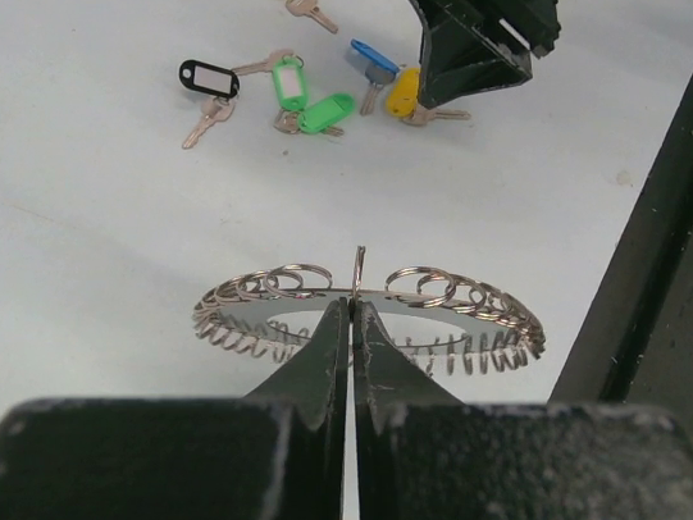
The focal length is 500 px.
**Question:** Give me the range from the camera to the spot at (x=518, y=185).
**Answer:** roughly 37.2 cm

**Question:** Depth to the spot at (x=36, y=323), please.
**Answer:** roughly 34.7 cm

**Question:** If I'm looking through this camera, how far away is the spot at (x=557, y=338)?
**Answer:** roughly 33.8 cm

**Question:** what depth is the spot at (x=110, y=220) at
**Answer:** roughly 36.8 cm

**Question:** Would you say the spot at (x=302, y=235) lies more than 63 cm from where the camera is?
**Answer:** no

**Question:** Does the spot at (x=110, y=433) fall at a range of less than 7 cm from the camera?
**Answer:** yes

